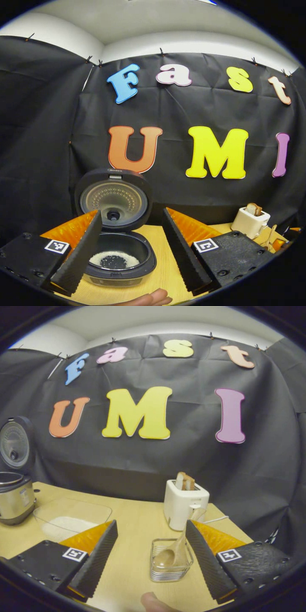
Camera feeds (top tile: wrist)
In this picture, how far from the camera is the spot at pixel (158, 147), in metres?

Approximately 0.686 metres.

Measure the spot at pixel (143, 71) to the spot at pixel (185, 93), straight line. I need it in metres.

About 0.354 metres apart.

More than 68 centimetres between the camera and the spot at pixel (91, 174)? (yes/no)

no

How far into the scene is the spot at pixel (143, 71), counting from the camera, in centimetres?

The spot at pixel (143, 71) sits about 75.3 centimetres away.

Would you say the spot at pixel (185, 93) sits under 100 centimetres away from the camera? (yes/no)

yes

